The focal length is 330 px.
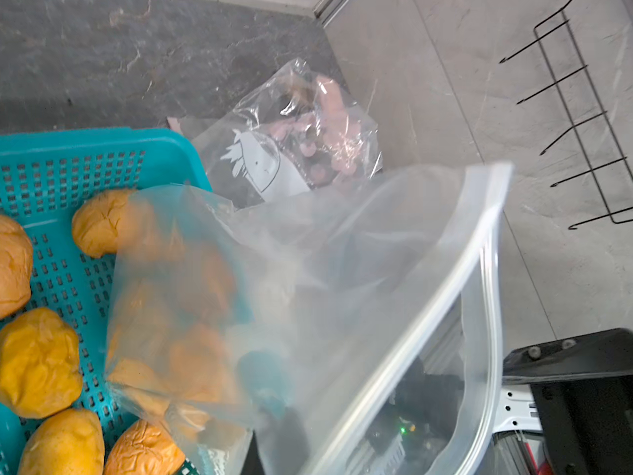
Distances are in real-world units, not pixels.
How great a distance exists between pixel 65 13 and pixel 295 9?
49.1 cm

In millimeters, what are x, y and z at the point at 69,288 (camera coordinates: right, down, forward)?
(-264, 51, 327)

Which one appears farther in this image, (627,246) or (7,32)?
(627,246)

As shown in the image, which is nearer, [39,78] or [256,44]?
[39,78]

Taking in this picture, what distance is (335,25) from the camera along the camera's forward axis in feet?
2.770

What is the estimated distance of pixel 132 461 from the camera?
28.4 cm

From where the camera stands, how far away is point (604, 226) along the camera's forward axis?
0.640 metres

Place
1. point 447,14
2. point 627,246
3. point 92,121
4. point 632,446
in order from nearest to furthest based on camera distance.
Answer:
point 632,446 < point 92,121 < point 627,246 < point 447,14

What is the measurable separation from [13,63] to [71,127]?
0.086 m

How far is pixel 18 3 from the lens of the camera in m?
0.368

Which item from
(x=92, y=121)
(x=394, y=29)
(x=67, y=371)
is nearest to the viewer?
(x=67, y=371)

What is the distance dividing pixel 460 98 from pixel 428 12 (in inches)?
7.01

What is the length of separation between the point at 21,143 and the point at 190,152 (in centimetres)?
14.7

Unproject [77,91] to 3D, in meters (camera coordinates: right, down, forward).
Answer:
(-0.299, -0.171, 0.389)

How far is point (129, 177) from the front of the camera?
35.6cm

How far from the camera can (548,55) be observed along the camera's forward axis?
0.627m

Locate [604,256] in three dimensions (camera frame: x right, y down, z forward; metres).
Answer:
(0.505, 0.033, 0.651)

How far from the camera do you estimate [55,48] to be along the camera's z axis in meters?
0.384

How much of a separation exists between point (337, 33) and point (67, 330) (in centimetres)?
84.0

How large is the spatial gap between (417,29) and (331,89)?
34.1 centimetres

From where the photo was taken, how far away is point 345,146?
563mm

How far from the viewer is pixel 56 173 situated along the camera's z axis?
0.289 metres

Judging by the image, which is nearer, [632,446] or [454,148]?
[632,446]
